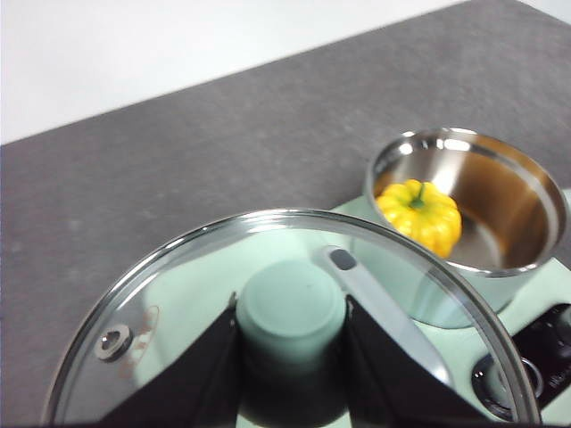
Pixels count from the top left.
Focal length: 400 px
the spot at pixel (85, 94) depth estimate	0.58 m
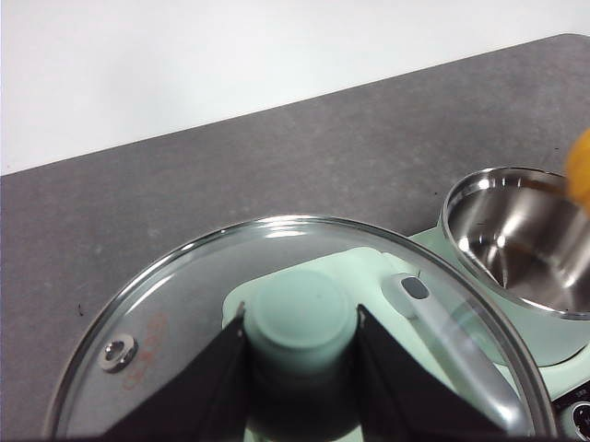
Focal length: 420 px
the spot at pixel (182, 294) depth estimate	0.16 m
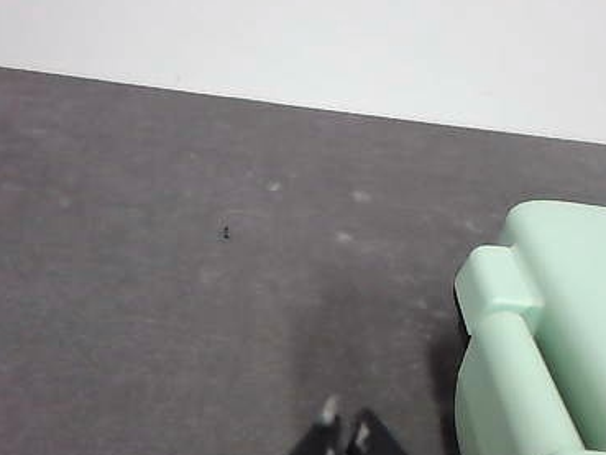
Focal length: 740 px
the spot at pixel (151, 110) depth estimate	0.65 m
